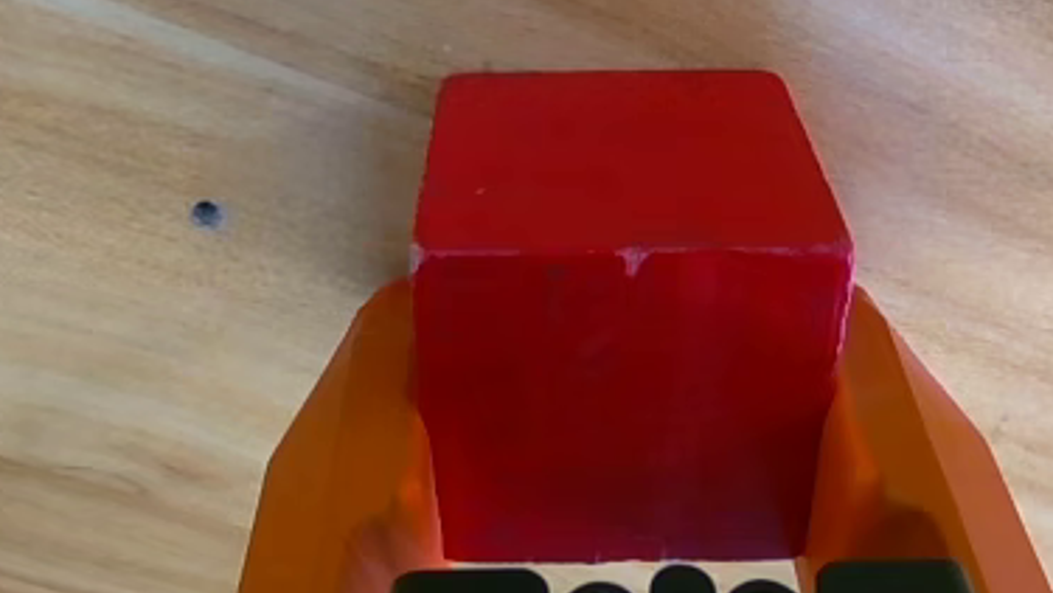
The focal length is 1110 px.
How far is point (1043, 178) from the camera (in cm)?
13.8
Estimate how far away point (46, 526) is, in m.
0.174
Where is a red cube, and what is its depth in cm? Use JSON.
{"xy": [633, 257], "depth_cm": 10.0}
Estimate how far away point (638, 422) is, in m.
0.111
